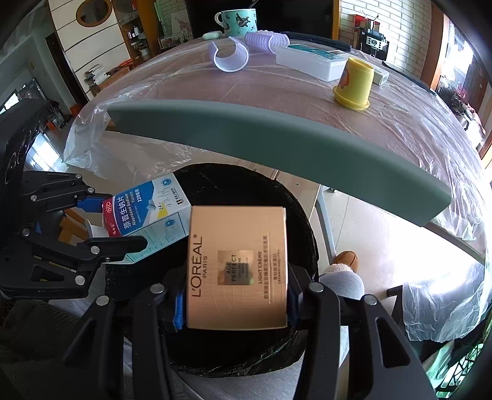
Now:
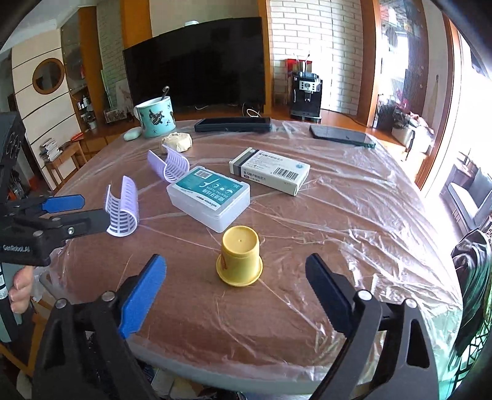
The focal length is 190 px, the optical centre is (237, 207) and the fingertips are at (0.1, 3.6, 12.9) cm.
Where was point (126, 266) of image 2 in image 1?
[233, 87]
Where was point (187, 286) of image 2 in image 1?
[305, 100]
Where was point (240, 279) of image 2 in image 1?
[355, 100]
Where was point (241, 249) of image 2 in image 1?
[362, 67]
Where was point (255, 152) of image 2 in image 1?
[344, 53]
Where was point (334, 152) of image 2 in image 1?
[404, 81]
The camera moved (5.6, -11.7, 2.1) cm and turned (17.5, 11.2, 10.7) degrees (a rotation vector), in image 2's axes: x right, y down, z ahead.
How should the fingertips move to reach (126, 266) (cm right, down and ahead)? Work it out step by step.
In image 1: (233, 87)
Lens distortion: too large to triangulate
Estimated depth ≈ 15.6 cm
Right of the camera ≈ -10.8 cm
Down from the camera ≈ 5.8 cm
Offset = (right, down, depth) - fingertips = (-10.8, 5.8, 15.6) - (0.1, 3.6, 12.9) = (-10.9, 2.2, 2.7) cm
Is that point where the fingertips would close? no
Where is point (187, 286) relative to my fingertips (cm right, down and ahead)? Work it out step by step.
In image 1: (305, 100)
Lens distortion: too large to triangulate
Estimated depth ≈ 14.2 cm
Right of the camera ≈ -4.1 cm
Down from the camera ≈ 6.5 cm
Offset = (right, down, depth) - fingertips = (-4.1, 6.5, 14.2) - (0.1, 3.6, 12.9) = (-4.2, 2.9, 1.3) cm
Is that point where the fingertips would close? no
